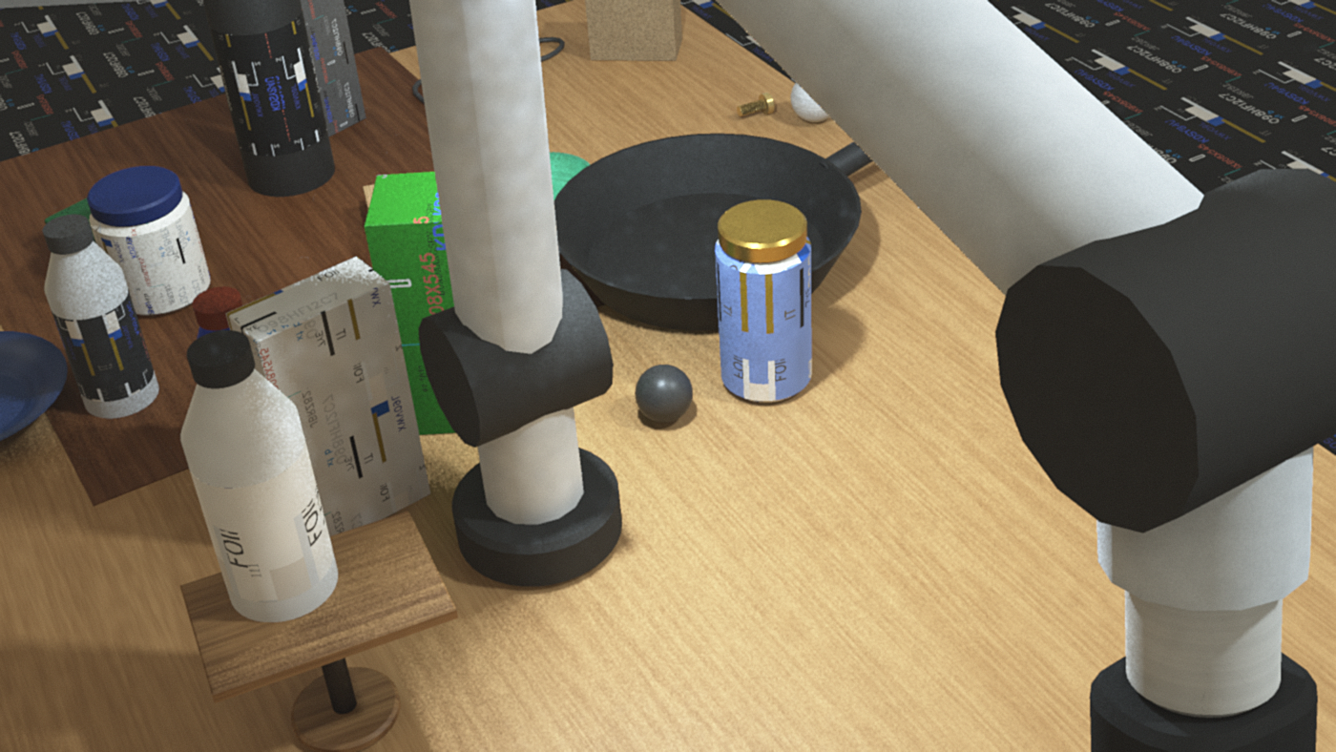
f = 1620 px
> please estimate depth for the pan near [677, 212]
1324 millimeters.
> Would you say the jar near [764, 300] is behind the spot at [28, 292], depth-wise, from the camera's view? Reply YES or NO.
NO.
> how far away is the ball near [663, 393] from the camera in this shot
1090 millimeters.
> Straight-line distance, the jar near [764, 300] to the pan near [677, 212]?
275 millimeters.
